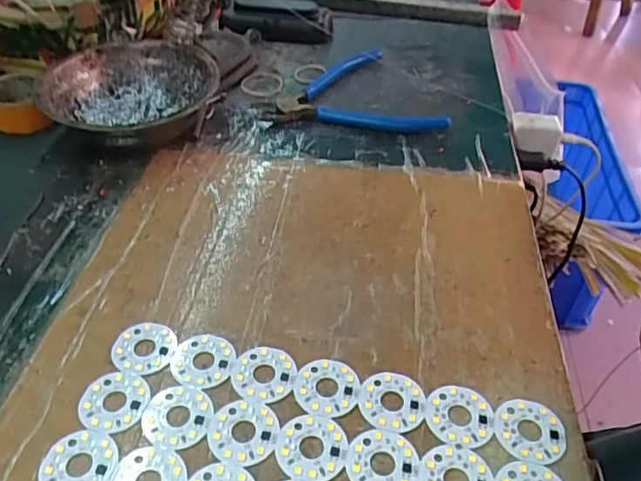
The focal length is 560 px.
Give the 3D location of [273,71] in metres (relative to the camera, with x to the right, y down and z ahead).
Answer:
(-0.043, -0.152, 0.507)

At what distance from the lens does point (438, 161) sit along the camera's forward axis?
0.41 m

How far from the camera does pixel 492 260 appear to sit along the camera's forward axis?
33.3 centimetres

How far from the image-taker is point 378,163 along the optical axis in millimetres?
406

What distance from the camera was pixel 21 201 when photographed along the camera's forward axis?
0.36 m

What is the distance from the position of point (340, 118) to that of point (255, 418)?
26.0cm

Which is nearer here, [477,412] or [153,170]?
[477,412]

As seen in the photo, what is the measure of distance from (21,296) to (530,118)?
0.47 meters

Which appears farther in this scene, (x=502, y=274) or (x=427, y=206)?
(x=427, y=206)

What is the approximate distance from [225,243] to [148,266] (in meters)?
0.05

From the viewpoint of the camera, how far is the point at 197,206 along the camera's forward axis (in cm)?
36.0

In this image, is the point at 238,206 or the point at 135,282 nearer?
the point at 135,282

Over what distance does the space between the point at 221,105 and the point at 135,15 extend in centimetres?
11.3

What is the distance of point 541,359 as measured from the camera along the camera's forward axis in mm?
280

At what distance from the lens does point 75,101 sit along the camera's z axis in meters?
0.43

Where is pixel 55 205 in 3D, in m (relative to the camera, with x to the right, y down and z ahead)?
(-0.173, -0.023, 0.364)

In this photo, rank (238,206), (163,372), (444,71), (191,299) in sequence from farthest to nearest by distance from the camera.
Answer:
(444,71)
(238,206)
(191,299)
(163,372)

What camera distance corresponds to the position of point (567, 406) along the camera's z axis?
0.856 feet

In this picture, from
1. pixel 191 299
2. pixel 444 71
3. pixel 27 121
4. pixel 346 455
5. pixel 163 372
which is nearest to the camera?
pixel 346 455

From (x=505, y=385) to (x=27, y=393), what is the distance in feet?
0.73

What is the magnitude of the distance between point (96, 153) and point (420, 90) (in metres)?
0.27

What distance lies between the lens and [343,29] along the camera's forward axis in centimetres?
60.6

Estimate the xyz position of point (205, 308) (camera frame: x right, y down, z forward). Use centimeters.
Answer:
(-6.1, 3.6, 29.7)
